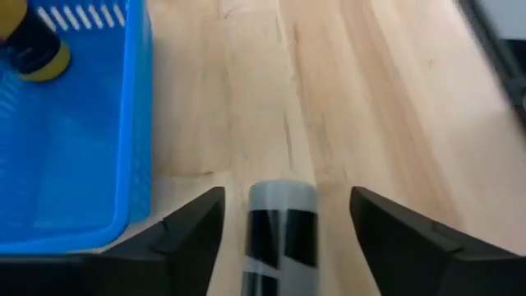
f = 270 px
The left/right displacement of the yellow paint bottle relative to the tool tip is 132 mm left.
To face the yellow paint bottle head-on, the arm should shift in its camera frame up.
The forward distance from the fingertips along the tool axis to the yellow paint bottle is 53 mm.
